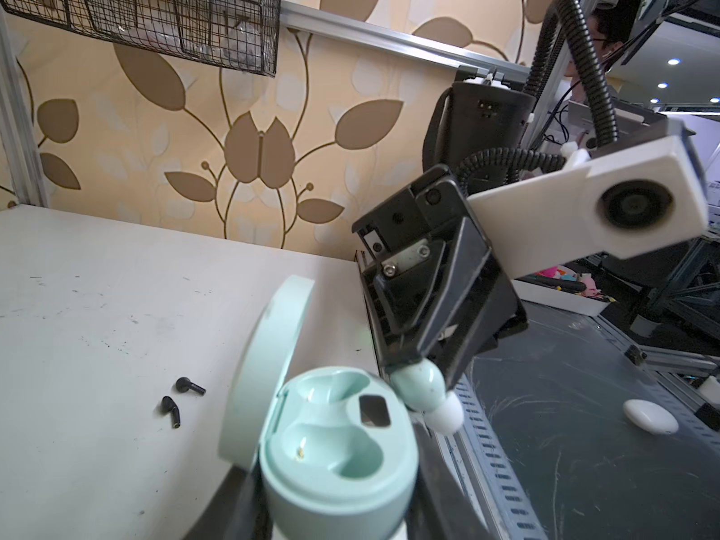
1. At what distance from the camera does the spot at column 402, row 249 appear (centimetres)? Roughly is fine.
16
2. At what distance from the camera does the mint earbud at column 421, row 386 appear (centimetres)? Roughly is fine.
10
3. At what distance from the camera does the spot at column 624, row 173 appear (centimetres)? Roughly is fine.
12
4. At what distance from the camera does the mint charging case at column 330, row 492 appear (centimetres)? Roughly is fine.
6
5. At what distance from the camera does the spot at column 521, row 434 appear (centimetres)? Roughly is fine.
39
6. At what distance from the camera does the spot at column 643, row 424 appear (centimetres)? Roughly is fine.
44
